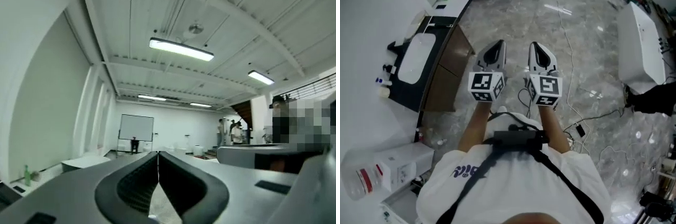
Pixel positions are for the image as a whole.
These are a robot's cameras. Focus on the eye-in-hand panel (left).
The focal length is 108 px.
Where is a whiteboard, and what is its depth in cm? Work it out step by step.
Location: (136, 129)
Edge pixels: (120, 126), (153, 129)
Span in pixels = √((153 - 120)² + (129 - 126)²) = 33 px
Physical span ≈ 118.8 cm
Depth = focal length × physical span / span in pixels = 108 × 118.8 / 33 = 388.8 cm
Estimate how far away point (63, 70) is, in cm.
135.4
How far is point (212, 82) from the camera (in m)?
3.069
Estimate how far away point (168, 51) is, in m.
2.330
